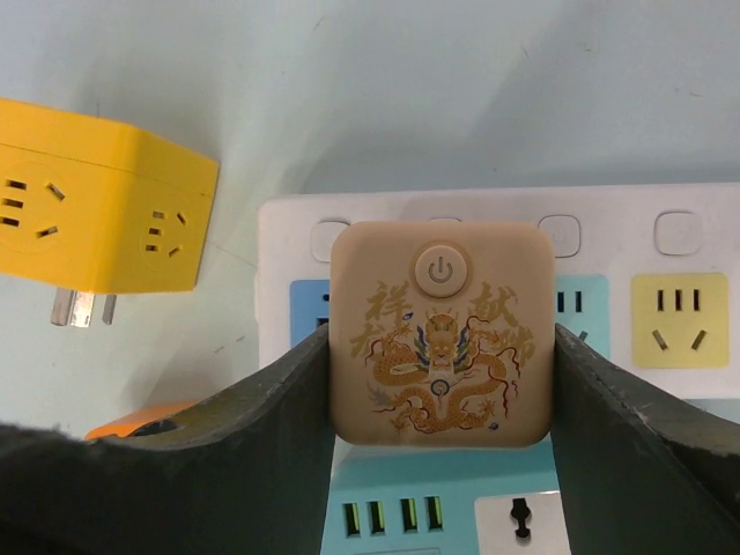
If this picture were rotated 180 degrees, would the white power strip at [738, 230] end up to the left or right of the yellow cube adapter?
left
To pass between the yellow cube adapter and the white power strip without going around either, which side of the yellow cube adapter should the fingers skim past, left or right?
right
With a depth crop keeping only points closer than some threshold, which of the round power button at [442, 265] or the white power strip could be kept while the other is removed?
the round power button
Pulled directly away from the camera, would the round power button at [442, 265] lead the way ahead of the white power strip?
no
